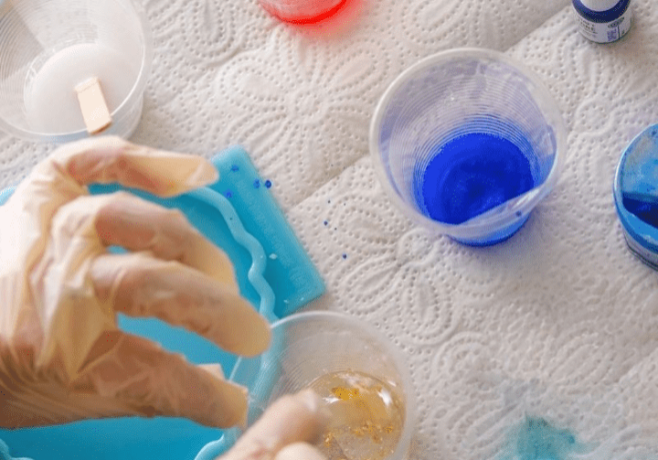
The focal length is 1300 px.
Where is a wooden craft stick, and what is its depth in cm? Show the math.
Pixel: (93, 105)
Opposite edges: (87, 80), (100, 132)
Size in the image = sqrt((100 - 87)**2 + (132 - 80)**2) = 54 px
Physical size ~ 2.1 cm
Depth = focal length * physical size / size in the image = 1300 * 2.1 / 54 = 50.6 cm
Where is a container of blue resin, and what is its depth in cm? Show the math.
Pixel: (467, 144)
Opposite edges: (405, 70), (527, 217)
Size in the image = sqrt((527 - 405)**2 + (217 - 70)**2) = 191 px
Physical size ~ 7.2 cm
Depth = focal length * physical size / size in the image = 1300 * 7.2 / 191 = 49.0 cm
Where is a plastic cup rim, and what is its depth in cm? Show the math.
Pixel: (477, 221)
Opposite edges: (424, 58), (512, 223)
Size in the image = sqrt((512 - 424)**2 + (223 - 58)**2) = 187 px
Physical size ~ 6.8 cm
Depth = focal length * physical size / size in the image = 1300 * 6.8 / 187 = 47.3 cm
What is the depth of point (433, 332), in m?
0.496
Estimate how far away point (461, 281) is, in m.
0.499
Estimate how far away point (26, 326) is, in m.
0.407
